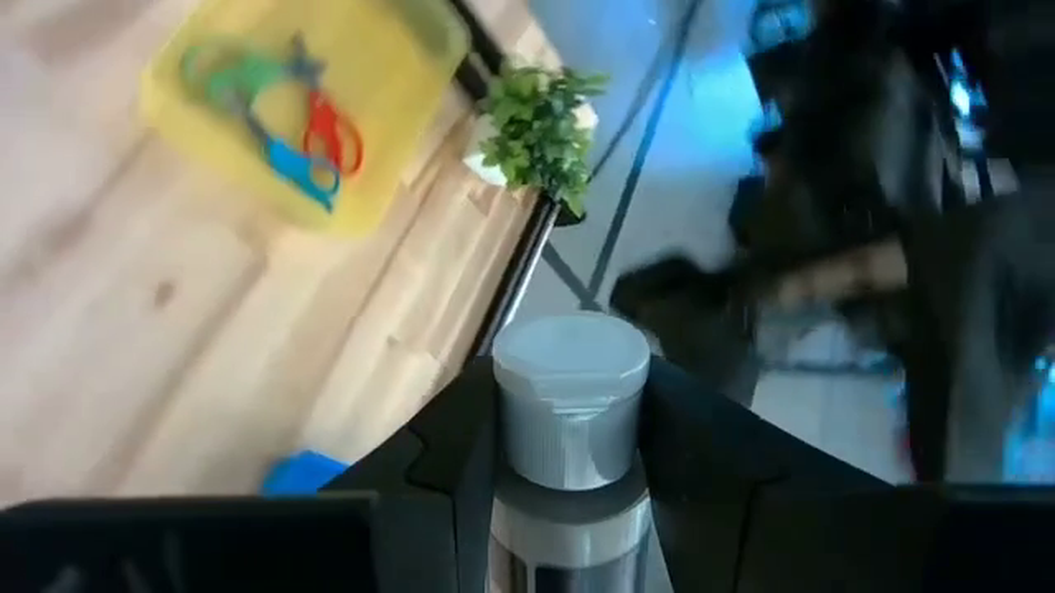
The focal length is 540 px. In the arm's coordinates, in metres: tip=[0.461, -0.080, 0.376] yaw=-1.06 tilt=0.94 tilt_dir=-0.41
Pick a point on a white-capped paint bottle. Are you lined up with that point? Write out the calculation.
White-capped paint bottle: at (567, 410)
Going straight down, the gripper lands at: (126, 377)
Gap right in the picture ≈ -0.017 m (as if seen from straight overhead; perspective puts the point's pixel right of the landing spot)
Gap up in the picture ≈ -0.004 m
Picture right, in the arm's axes = (cos(yaw), sin(yaw)) = (cos(-1.06), sin(-1.06)) = (0.489, -0.872)
Picture up, in the arm's axes = (-sin(yaw), cos(yaw)) = (0.872, 0.489)
Move = gap right × picture right + gap up × picture up = -0.017 × (0.489, -0.872) + (-0.004) × (0.872, 0.489) = (-0.012, 0.013) m
New position = tip + move = (0.461, -0.080) + (-0.012, 0.013) = (0.449, -0.067) m
Length of the move = √((-0.012)² + 0.013²) = 0.018 m
Lined up (within 0.02 m)? 0.018 < 0.02, so yes
